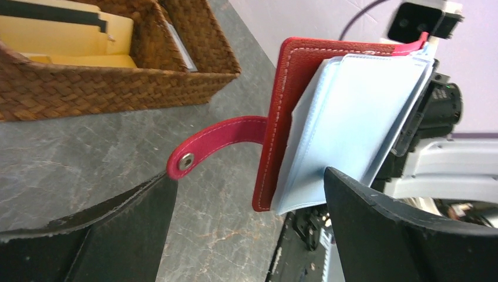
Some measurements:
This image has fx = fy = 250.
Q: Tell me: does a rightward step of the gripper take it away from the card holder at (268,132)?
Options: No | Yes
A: No
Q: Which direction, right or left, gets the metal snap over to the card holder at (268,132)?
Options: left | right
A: right
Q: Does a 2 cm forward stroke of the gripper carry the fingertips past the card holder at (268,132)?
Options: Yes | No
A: Yes
